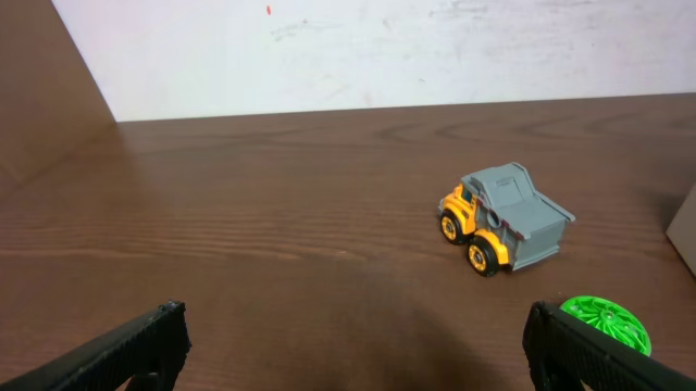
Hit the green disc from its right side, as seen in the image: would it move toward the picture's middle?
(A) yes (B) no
(A) yes
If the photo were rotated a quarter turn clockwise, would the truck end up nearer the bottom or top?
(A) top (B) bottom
(B) bottom
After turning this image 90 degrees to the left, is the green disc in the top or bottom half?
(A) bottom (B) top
(B) top
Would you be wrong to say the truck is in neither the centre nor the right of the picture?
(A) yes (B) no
(A) yes
